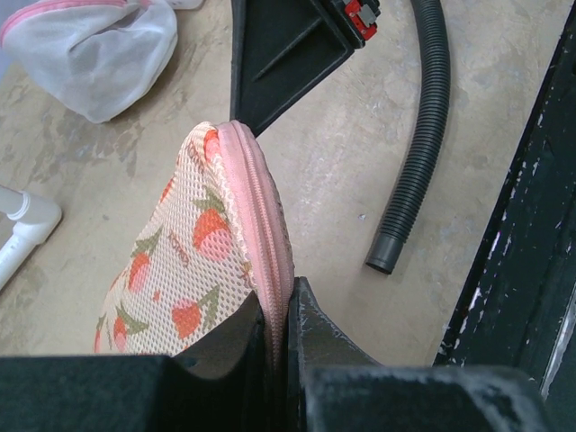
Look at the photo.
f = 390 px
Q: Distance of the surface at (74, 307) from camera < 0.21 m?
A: no
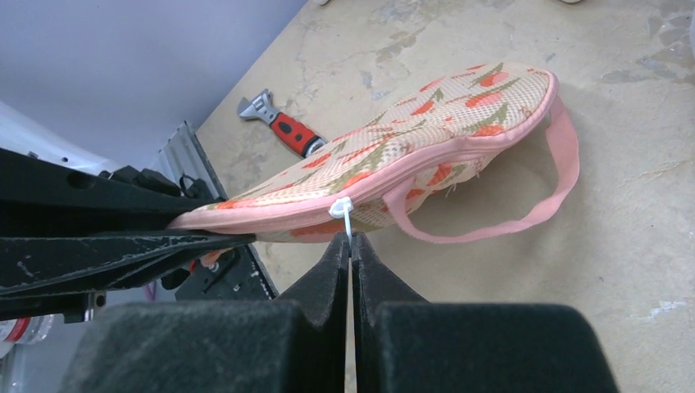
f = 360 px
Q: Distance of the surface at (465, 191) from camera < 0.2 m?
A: no
